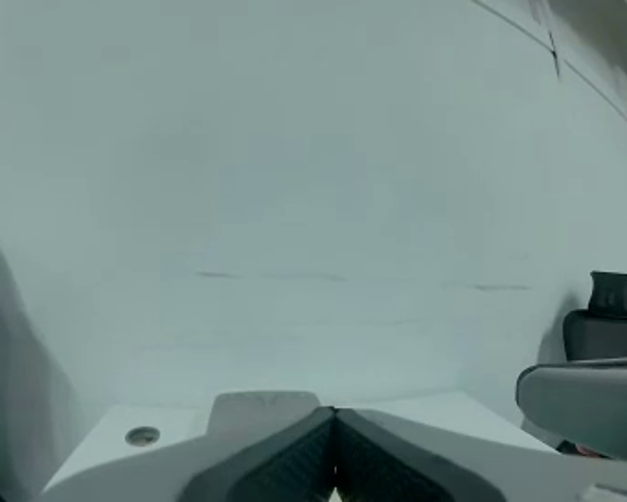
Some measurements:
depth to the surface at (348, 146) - 0.646 metres
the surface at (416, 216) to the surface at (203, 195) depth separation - 0.103 metres
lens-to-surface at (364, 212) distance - 0.649 metres
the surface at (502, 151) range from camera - 0.754 metres
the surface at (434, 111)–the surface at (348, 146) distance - 0.298 metres
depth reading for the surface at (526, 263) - 0.762 metres
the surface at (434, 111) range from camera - 0.702 metres
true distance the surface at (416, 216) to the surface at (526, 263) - 0.461 metres
